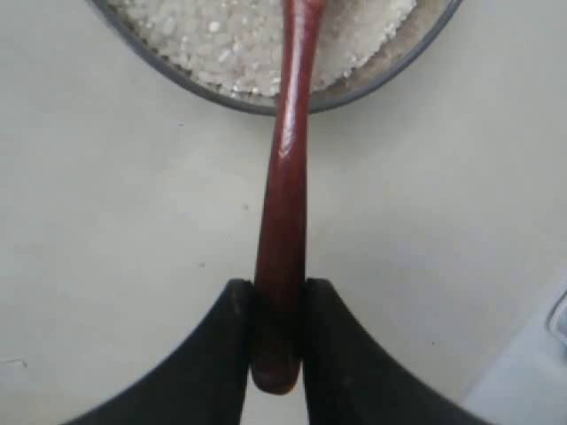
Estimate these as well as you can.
(1) Looking at this photo, what's the depth of pixel (466,102)? (in m) Number only.
Solution: 0.271
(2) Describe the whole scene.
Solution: A black gripper holds the end of a dark reddish-brown wooden handle over a pale surface. The handle reaches up to a dark-rimmed round container holding small whitish grains that look like rice. Part of a pale object is visible at the lower right edge.
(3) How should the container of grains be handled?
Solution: Keep it level to avoid spilling.
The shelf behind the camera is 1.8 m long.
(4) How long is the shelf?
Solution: 1.8 m
(5) Is the wooden spoon at pixel (285,204) in front of pixel (435,252), as seen from the camera?
Solution: Yep.
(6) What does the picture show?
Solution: A black gripper is holding a dark reddish-brown utensil handle that extends over a round container of whitish grains.
